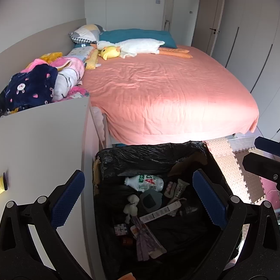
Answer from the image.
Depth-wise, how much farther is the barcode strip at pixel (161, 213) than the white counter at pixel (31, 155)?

18.2 centimetres

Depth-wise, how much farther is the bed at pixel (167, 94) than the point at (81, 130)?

56.1 centimetres

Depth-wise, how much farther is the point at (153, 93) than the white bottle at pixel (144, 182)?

35.9 centimetres

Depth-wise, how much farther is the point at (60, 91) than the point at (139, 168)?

13.0 centimetres

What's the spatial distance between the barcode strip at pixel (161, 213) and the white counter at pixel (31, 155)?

41.8 centimetres

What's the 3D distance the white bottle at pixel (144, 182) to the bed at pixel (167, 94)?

60.0 centimetres

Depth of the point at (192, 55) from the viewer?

135.7 centimetres

